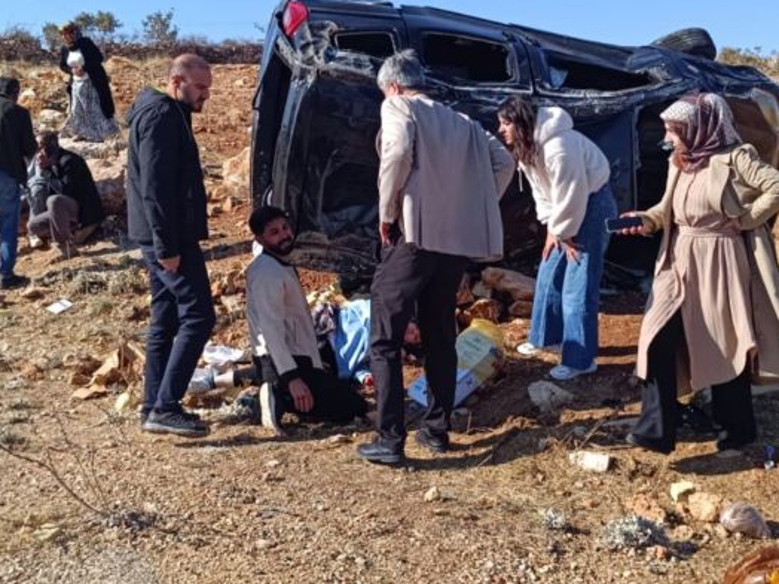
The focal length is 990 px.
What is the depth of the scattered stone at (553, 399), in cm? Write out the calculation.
Edges: (527, 395), (573, 395)
True span ≈ 23.3 cm
Apparent span = 573 − 527 = 46 px
Distance from the camera = focal length × true span ÷ apparent span = 990 × 23.3 ÷ 46 = 501.5 cm
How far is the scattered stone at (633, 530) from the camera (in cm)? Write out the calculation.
Edges: (600, 534), (667, 535)
True span ≈ 24.0 cm
Apparent span = √((667 − 600)² + (535 − 534)²) = 67 px
Distance from the camera = focal length × true span ÷ apparent span = 990 × 24.0 ÷ 67 = 354.6 cm
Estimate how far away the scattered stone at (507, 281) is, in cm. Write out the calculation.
Edges: (481, 274), (534, 291)
True span ≈ 35.4 cm
Apparent span = √((534 − 481)² + (291 − 274)²) = 56 px
Distance from the camera = focal length × true span ÷ apparent span = 990 × 35.4 ÷ 56 = 625.8 cm
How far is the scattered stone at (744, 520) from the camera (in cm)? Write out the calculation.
Edges: (718, 517), (771, 529)
True span ≈ 19.9 cm
Apparent span = √((771 − 718)² + (529 − 517)²) = 54 px
Distance from the camera = focal length × true span ÷ apparent span = 990 × 19.9 ÷ 54 = 364.8 cm
